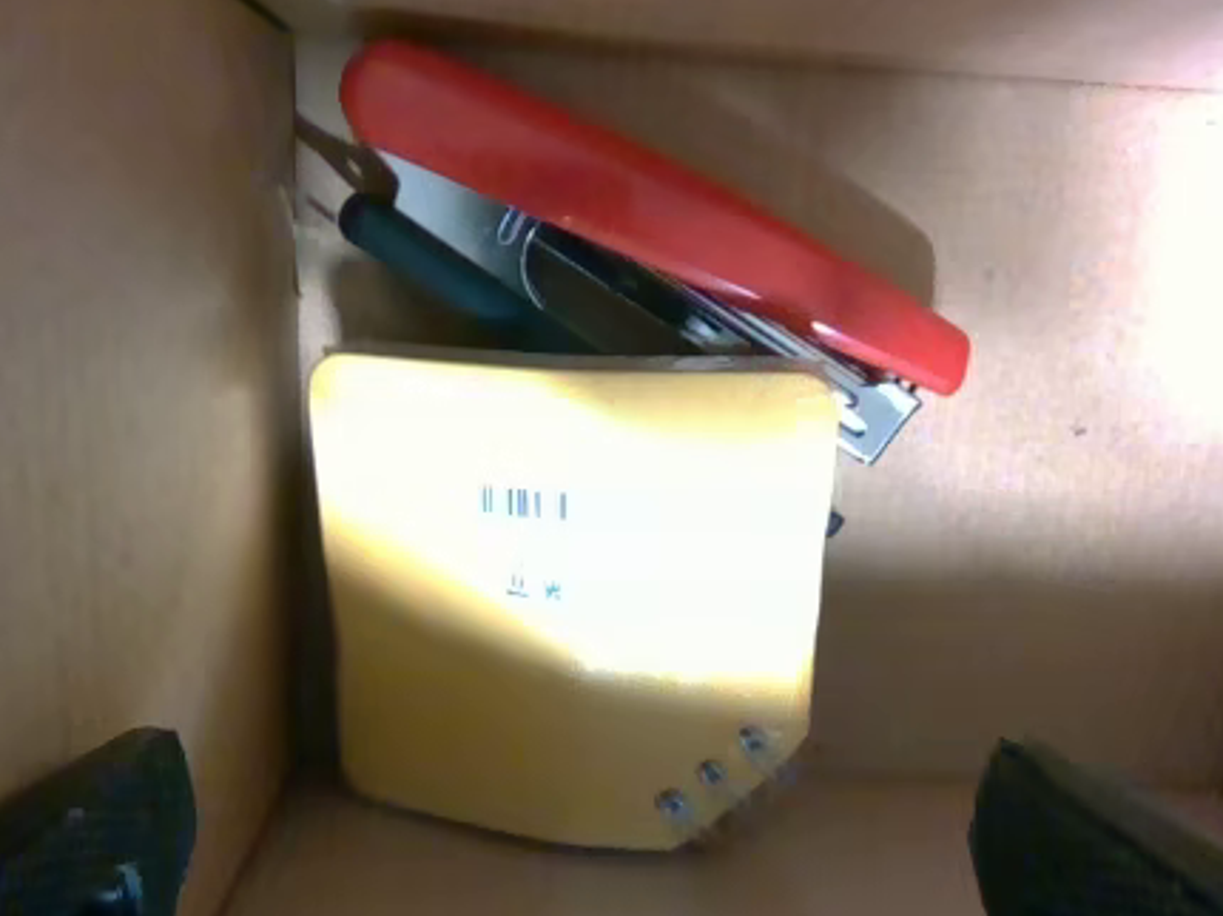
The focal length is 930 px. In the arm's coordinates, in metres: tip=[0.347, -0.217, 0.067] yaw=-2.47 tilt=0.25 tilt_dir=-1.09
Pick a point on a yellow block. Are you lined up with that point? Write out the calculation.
Yellow block: pixel (578, 510)
Where the gripper would land: (554, 605)
Offset right in the picture ~ 0.003 m
Offset up in the picture ~ 0.015 m
Picture right, in the arm's axes = (cos(yaw), sin(yaw)) = (cos(-2.47), sin(-2.47)) = (-0.783, -0.622)
Picture up, in the arm's axes = (-sin(yaw), cos(yaw)) = (0.622, -0.783)
Move = offset right * picture right + offset up * picture up = 0.003 * (-0.783, -0.622) + 0.015 * (0.622, -0.783) = (0.007, -0.014) m
New position = tip + move = (0.347, -0.217) + (0.007, -0.014) = (0.354, -0.231) m
Distance to move = sqrt(0.007**2 + (-0.014)**2) = 0.016 m
Lined up (within 0.02 m)? 0.016 < 0.02, so yes
